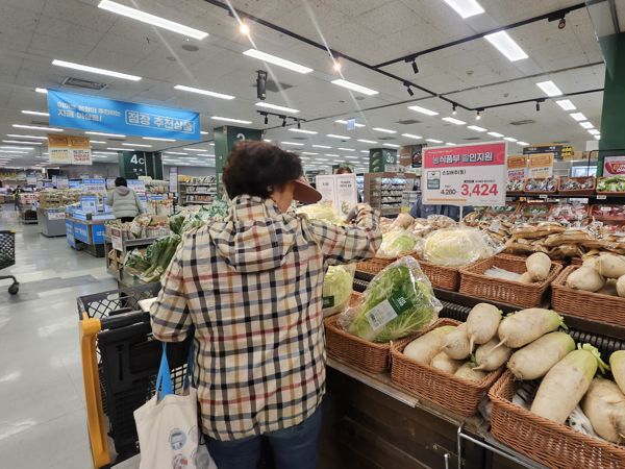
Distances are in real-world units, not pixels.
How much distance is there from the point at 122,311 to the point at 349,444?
41.8 inches

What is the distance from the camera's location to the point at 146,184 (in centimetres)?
1400

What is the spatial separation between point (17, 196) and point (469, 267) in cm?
2792

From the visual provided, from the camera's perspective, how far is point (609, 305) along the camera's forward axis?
116cm

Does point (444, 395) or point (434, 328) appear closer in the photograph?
point (444, 395)

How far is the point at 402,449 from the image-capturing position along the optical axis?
1247 mm

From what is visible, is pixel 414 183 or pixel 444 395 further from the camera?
pixel 414 183

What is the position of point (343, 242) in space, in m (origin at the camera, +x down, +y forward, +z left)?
(0.03, 1.18, -0.11)

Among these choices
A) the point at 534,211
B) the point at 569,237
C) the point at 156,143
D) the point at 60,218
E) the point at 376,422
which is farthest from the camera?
the point at 156,143

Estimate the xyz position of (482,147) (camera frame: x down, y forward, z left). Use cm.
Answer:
(-55, 220, -109)

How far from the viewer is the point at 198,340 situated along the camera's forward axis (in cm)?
113

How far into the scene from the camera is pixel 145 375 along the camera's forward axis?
1.30 meters

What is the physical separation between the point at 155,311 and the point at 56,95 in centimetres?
837

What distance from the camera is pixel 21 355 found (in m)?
3.44

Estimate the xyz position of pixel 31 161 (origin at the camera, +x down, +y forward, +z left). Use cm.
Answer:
(-563, 2856, 2141)

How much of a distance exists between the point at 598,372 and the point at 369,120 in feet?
38.7

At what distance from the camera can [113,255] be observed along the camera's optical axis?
607 centimetres

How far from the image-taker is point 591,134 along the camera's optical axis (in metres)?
14.8

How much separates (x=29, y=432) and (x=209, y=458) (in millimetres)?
1997

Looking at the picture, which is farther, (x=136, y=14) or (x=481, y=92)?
(x=481, y=92)

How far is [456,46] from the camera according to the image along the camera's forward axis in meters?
5.74

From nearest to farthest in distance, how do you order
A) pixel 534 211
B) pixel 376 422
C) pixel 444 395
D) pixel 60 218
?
pixel 444 395, pixel 376 422, pixel 534 211, pixel 60 218

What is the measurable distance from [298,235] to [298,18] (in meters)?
4.84
